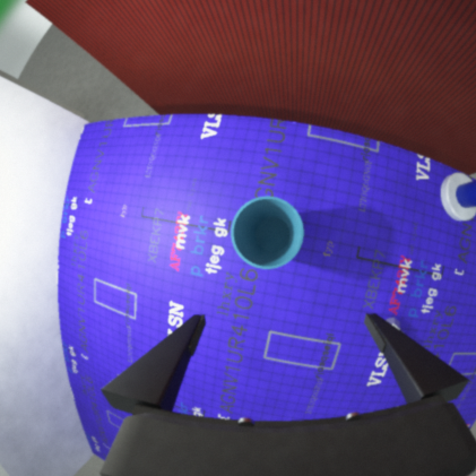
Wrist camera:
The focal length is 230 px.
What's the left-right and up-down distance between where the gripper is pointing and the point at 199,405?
15.9 centimeters left and 35.4 centimeters down
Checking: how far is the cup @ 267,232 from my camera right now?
roughly 37.1 centimeters
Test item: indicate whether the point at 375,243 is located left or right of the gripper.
right
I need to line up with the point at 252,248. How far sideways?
3.5 centimeters left
